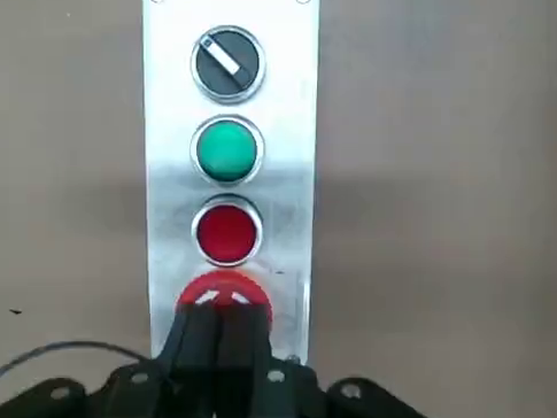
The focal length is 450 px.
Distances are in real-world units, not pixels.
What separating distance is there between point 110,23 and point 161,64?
86mm

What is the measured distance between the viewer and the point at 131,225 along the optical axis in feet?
0.843

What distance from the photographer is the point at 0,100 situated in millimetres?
241

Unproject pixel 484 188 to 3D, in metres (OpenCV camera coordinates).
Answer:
(0.116, -0.012, 0.257)

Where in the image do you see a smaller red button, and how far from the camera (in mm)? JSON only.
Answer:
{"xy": [225, 232], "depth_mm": 178}

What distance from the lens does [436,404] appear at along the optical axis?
11.17 inches

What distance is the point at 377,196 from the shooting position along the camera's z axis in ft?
0.842

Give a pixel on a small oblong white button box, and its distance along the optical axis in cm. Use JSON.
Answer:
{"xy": [230, 168], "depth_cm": 17.5}

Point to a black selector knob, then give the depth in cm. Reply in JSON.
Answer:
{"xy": [225, 63], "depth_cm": 16.3}

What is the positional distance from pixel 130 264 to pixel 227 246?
0.109 metres

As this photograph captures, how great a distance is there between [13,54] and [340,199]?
0.663ft

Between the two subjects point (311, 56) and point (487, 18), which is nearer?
point (311, 56)

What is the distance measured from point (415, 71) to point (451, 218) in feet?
0.281

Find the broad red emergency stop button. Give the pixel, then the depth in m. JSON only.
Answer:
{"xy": [225, 295], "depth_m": 0.171}

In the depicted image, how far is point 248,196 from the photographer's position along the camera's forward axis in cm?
18.5

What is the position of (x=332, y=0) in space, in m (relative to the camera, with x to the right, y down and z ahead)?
(0.029, -0.112, 0.235)

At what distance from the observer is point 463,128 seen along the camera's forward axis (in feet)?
0.821

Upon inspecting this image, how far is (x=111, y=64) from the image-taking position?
0.782 feet

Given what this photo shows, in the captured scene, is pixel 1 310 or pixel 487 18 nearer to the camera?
pixel 487 18

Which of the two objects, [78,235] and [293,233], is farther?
[78,235]

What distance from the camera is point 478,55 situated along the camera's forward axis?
0.242 meters
